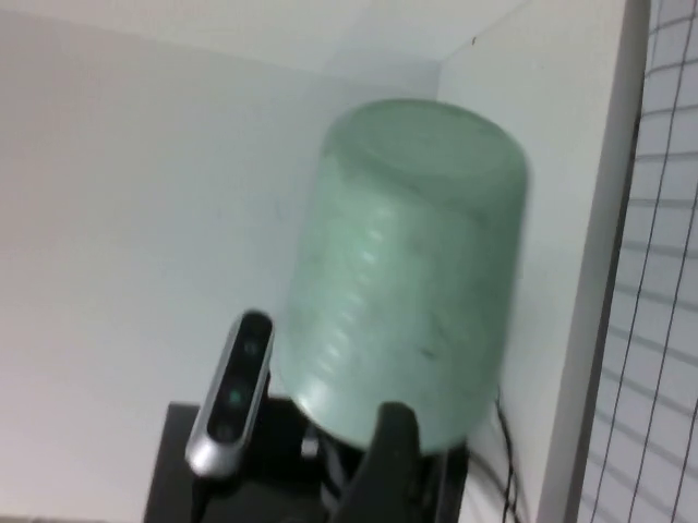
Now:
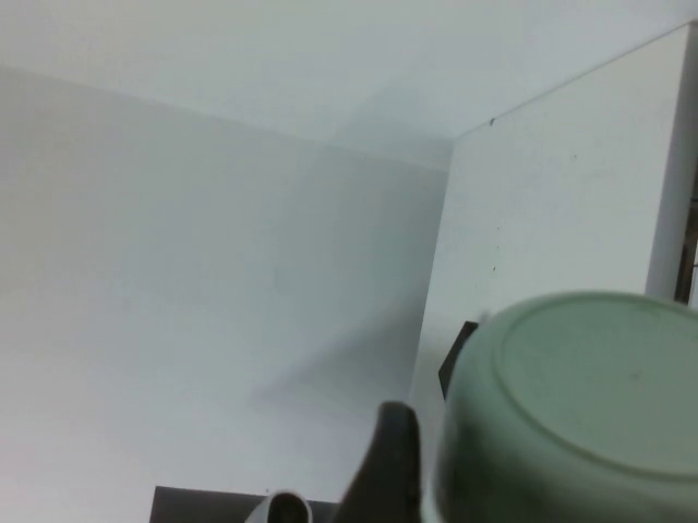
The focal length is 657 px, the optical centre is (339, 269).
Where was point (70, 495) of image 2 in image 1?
[90, 412]
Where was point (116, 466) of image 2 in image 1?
[130, 386]
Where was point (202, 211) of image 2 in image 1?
[199, 150]
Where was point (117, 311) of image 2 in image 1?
[124, 244]
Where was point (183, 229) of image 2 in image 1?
[182, 167]
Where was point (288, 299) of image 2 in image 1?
[283, 231]
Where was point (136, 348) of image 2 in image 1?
[144, 278]
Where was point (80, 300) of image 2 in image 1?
[89, 235]
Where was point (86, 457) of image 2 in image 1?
[103, 377]
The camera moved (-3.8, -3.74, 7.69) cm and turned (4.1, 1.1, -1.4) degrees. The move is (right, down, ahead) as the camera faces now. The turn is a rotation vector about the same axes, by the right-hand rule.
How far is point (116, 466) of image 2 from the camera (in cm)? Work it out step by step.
In image 1: (130, 386)
Lens distortion: small
With the camera's turn undone = (130, 386) rotated by (-4.1, -1.1, 1.4) degrees = (109, 431)
Shift in y = 431 − 466 = -35 px
Pixels from centre = 431 − 269 = 162 px
Depth = (focal length × move down − pixels from centre × move ahead) ÷ shift = (657 × (-3.74) − 162 × 7.69) ÷ (-35) = (-2457.18 − 1245.78) ÷ (-35) = -3702.96 ÷ (-35) = 105.8 cm
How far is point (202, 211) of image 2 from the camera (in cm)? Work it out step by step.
In image 1: (199, 150)
Lens distortion: small
With the camera's turn undone = (199, 150) rotated by (-4.1, -1.1, 1.4) degrees = (190, 194)
Shift in y = 194 − 211 = -17 px
Pixels from centre = 194 − 269 = -75 px
Depth = (focal length × move down − pixels from centre × move ahead) ÷ shift = (657 × (-3.74) − (-75) × 7.69) ÷ (-17) = (-2457.18 − (-576.75)) ÷ (-17) = -1880.43 ÷ (-17) = 110.6 cm
